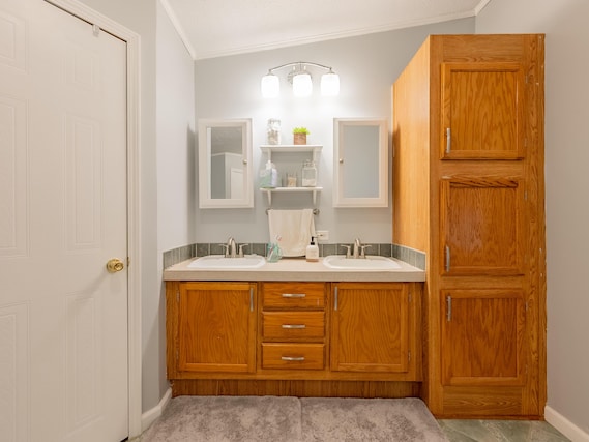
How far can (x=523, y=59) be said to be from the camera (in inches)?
73.6

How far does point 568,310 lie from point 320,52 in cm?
235

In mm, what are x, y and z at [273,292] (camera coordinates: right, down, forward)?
(-130, 446, 2059)

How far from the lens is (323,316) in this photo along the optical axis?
205 centimetres

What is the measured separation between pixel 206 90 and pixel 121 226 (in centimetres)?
142

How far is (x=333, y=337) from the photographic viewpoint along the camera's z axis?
6.70 feet

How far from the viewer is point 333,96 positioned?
2.61 m

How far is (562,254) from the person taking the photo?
1.77m

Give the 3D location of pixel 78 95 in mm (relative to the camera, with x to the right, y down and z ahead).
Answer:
(-1002, -580, 1511)

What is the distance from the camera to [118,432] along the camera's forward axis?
1695 millimetres

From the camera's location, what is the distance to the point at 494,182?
187 cm

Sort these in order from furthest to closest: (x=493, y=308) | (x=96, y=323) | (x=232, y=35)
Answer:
(x=232, y=35) > (x=493, y=308) > (x=96, y=323)

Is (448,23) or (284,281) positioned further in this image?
(448,23)

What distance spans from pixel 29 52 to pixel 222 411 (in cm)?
203

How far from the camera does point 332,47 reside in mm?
2624

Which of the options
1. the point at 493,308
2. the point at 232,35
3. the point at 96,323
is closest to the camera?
the point at 96,323

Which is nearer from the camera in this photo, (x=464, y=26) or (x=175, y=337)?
(x=175, y=337)

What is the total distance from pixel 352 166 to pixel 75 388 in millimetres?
2149

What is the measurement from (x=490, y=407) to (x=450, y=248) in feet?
3.04

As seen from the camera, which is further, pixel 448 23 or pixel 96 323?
pixel 448 23

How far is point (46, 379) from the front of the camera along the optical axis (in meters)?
1.41

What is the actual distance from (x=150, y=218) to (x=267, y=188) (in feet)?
3.02

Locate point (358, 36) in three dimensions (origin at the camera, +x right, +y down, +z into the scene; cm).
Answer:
(51, -146, 261)
